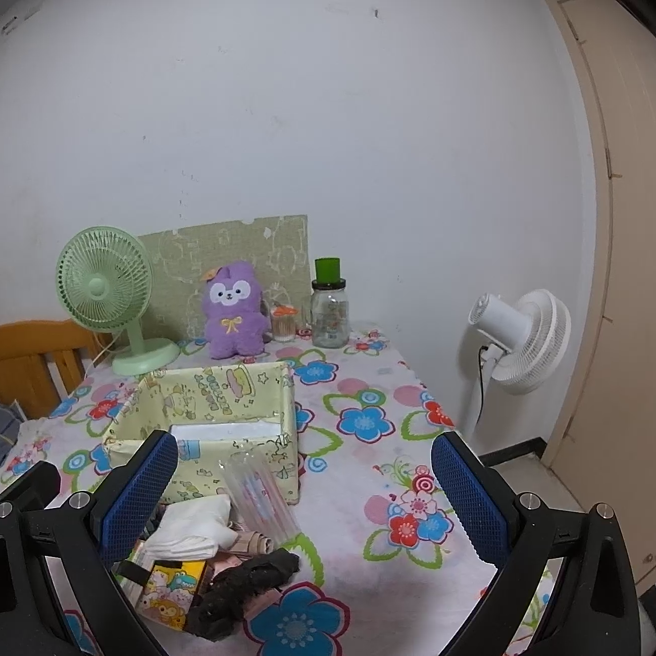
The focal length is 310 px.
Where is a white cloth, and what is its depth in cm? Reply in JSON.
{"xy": [192, 531], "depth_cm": 20.8}
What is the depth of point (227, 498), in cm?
27.4
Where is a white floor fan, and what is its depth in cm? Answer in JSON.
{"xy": [528, 335], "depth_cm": 61.8}
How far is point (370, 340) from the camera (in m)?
0.691
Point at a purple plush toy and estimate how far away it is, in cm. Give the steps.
Position in the image: (237, 324)
Opposite edges: (203, 312), (260, 306)
Span in pixels = √((260 − 203)² + (312 − 306)²) = 57 px
Real span ≈ 12.8 cm
Distance = focal length × real span / span in pixels = 310 × 12.8 / 57 = 69.6 cm
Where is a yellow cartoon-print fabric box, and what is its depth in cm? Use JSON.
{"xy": [245, 404], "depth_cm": 40.9}
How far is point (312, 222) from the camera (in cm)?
69.6
